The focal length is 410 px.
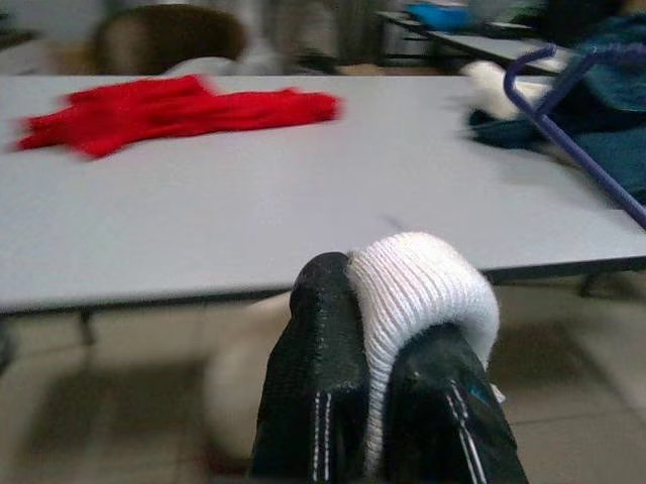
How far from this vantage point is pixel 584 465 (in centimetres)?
87.3

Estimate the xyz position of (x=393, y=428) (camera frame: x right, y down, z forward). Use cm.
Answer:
(1.0, 2.7, 6.0)

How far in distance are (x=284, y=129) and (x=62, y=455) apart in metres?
0.831

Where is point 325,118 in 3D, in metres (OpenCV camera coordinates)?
(0.000, -0.191, 0.631)

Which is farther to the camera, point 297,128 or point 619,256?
point 297,128

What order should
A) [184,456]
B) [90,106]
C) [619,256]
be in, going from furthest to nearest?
1. [184,456]
2. [90,106]
3. [619,256]

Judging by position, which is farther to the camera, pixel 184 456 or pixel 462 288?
pixel 184 456

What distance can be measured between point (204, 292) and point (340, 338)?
10.28 inches

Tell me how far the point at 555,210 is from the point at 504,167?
10.1cm

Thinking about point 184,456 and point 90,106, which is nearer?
point 90,106

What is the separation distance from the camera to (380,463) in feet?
0.206

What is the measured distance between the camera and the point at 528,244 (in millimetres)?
374

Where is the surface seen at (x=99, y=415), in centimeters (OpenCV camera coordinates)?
(-51.5, 39.3, 93.7)

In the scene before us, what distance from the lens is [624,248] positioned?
37.5 centimetres

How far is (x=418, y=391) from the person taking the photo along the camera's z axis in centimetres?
5.7

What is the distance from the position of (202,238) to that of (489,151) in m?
0.394

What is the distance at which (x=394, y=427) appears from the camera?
0.060 m

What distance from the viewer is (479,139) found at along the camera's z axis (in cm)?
58.2

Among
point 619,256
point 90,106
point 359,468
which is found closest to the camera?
point 359,468

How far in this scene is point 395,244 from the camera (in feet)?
0.238

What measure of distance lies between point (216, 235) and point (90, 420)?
2.697 ft

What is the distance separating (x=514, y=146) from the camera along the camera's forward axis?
55.9 centimetres

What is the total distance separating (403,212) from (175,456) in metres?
0.780
